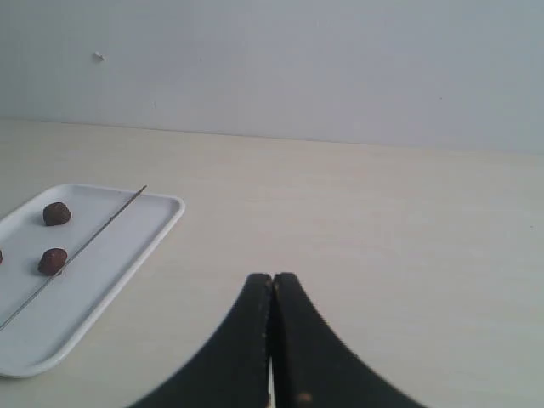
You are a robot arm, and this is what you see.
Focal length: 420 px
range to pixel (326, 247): 44.5 cm.
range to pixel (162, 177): 59.2 cm.
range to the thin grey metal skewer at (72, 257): 43.3 cm.
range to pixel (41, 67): 76.0 cm.
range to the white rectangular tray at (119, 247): 44.8 cm.
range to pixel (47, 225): 48.5 cm.
